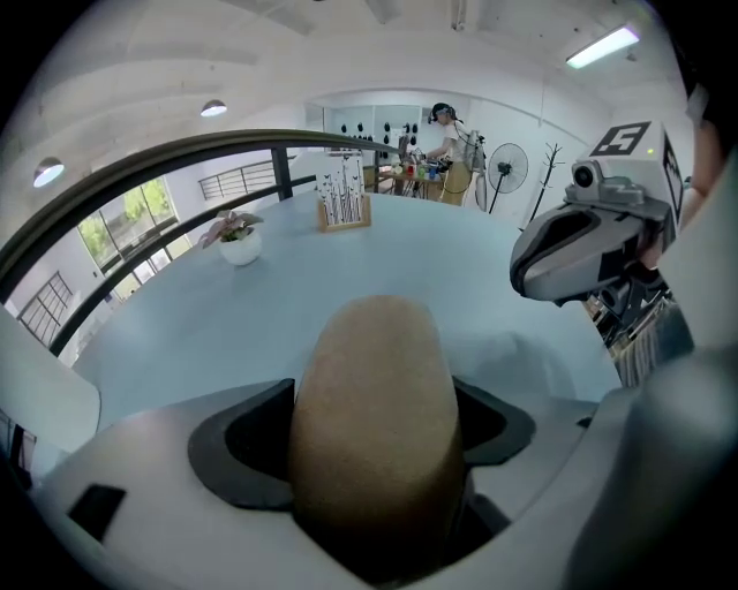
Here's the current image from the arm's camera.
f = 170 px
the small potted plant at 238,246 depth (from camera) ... 19.9 cm
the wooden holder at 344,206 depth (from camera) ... 31.1 cm
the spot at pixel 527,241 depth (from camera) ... 9.6 cm
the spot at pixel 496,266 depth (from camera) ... 25.6 cm
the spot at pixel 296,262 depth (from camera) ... 23.7 cm
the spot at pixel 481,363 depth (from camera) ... 13.4 cm
